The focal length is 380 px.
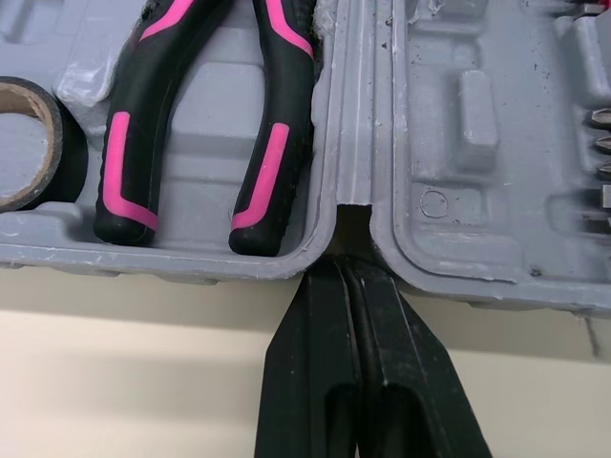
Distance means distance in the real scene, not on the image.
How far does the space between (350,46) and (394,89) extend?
0.02 metres

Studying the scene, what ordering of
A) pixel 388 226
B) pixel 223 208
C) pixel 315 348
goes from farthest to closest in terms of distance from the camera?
pixel 223 208 → pixel 388 226 → pixel 315 348

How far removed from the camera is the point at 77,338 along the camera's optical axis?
101 millimetres

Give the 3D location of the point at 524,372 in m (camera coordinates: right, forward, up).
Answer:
(0.057, 0.099, -0.038)

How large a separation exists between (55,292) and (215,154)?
6.0 cm

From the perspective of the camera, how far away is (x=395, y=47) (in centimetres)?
9.7

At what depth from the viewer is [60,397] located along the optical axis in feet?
0.32

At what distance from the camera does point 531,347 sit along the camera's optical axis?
99 mm

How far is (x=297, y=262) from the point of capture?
7.9cm

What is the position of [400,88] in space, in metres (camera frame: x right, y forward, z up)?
(0.023, 0.094, 0.036)

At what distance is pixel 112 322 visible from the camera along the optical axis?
0.336 ft

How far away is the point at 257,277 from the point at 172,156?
0.168 feet

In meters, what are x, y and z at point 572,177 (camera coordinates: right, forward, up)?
(0.074, 0.104, 0.015)

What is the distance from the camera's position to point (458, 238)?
0.08 metres

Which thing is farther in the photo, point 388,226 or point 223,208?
point 223,208

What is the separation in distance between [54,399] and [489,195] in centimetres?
12.9

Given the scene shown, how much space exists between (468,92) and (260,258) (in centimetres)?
7.6

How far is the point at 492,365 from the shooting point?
99 mm

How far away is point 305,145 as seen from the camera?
0.10 metres

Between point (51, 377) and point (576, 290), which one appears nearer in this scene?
point (576, 290)

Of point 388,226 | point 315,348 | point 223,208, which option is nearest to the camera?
point 315,348

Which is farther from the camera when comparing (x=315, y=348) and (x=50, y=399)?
(x=50, y=399)

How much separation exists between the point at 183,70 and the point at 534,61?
0.11 metres
